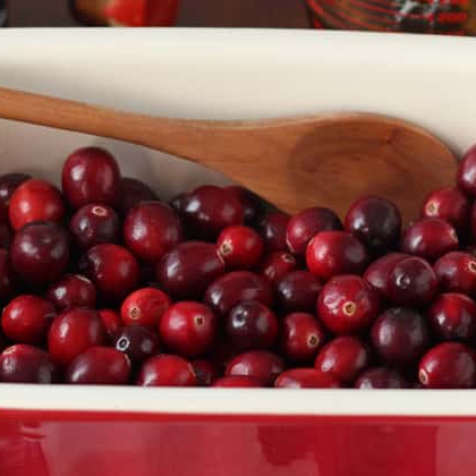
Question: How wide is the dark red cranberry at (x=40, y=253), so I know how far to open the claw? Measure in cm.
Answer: 1.8 cm

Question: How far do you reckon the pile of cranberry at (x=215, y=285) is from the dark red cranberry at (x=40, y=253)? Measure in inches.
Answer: 2.1 in

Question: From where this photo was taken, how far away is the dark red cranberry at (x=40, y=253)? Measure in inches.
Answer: 26.6 in

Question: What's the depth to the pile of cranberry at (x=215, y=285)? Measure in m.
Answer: 0.672 m

